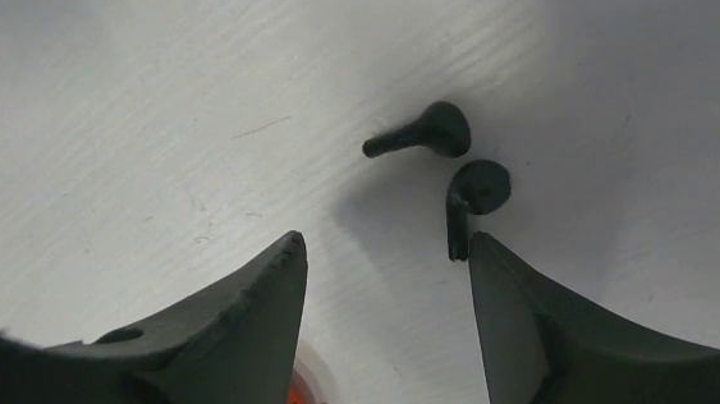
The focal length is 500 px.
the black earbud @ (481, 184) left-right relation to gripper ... right
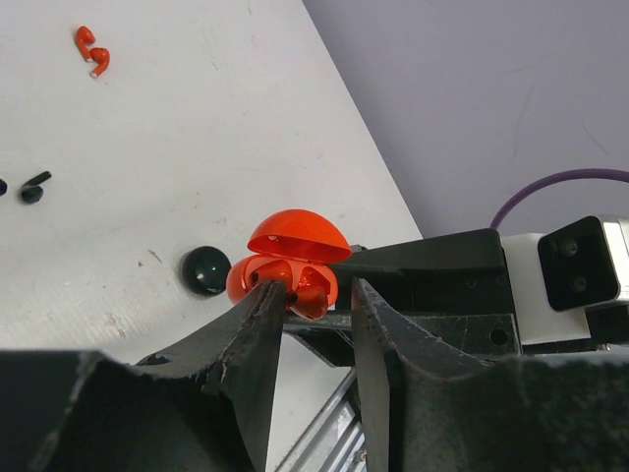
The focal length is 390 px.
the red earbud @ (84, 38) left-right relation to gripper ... left
